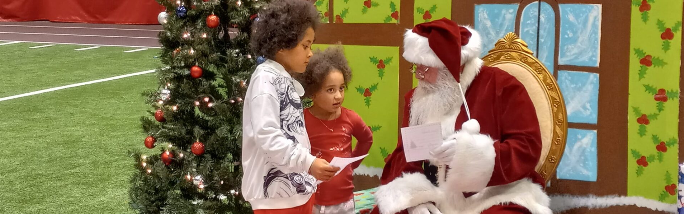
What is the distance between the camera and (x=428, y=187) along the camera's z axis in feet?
8.82

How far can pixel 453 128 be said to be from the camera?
2654 mm

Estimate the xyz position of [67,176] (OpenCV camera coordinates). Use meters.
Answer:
(-1.89, 0.48, 4.73)

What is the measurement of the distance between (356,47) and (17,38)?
12868mm

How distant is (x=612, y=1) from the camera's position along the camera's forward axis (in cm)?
304

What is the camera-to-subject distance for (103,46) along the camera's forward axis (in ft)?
41.9

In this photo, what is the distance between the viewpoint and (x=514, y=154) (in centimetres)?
257

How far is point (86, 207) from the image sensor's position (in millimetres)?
4092

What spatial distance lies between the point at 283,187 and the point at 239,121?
859 millimetres

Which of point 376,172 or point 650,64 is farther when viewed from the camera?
point 376,172

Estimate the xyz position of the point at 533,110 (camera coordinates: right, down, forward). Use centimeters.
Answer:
(73, 1, 262)

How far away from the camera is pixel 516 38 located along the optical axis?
3.00 m

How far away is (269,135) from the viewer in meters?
2.34

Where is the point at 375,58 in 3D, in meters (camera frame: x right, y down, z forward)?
(0.19, -0.27, 3.78)

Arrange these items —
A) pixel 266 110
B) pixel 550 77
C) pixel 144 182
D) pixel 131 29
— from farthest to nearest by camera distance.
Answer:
1. pixel 131 29
2. pixel 144 182
3. pixel 550 77
4. pixel 266 110

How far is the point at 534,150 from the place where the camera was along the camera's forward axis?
2.60m

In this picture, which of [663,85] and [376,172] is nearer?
[663,85]

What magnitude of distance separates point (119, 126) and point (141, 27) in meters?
9.78

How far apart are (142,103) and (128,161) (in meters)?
2.29

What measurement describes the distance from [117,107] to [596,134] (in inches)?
207

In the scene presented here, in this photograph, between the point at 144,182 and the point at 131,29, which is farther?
the point at 131,29

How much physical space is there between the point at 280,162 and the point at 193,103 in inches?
42.1

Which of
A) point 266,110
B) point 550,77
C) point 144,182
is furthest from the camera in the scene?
point 144,182
